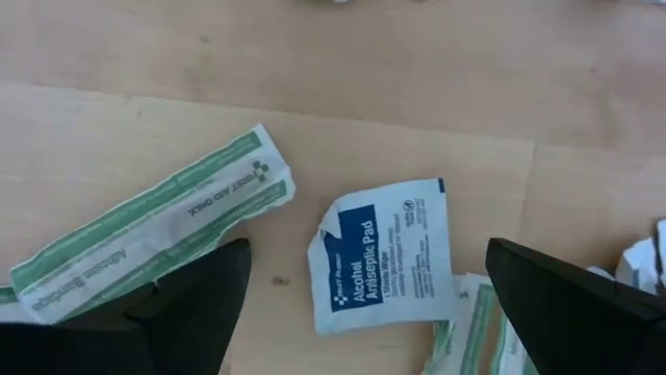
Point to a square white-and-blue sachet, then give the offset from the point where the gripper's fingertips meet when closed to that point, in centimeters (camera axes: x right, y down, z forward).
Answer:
(384, 255), offset (0.6, 0.3, 0.4)

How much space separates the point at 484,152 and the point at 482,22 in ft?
0.137

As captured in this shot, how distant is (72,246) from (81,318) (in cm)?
5.2

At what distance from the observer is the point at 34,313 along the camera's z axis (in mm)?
99

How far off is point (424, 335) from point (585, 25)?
0.121m

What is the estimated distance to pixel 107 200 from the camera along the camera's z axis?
10.2 centimetres

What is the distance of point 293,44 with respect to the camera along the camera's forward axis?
101 mm

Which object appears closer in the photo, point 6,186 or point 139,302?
point 139,302

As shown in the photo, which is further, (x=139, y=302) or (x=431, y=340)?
(x=431, y=340)

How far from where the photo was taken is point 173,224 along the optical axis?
0.102 m

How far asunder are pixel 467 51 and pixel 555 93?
0.035 m

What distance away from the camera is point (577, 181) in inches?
4.80

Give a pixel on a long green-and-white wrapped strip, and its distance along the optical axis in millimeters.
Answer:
(156, 234), 102 millimeters

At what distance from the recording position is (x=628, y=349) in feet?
0.198

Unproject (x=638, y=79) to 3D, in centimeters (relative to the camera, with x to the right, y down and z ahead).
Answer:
(10.6, -3.9, 11.7)

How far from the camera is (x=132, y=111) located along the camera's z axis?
0.324ft

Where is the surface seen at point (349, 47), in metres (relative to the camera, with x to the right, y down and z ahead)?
(0.004, -0.044, 0.103)

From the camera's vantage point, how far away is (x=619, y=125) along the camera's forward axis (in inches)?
4.71
